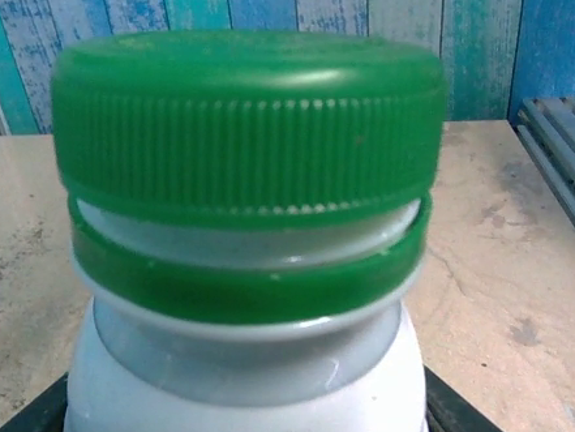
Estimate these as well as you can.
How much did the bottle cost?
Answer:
I can't tell its price from the photo.
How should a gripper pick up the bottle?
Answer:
Grip it gently but firmly around the sides and keep it upright.
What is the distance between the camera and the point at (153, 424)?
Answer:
60 millimetres
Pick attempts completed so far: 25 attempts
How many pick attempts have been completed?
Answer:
25 attempts
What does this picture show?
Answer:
A close-up of a white bottle with a ridged green screw cap stands on a beige surface, with weathered blue and turquoise planks behind it.
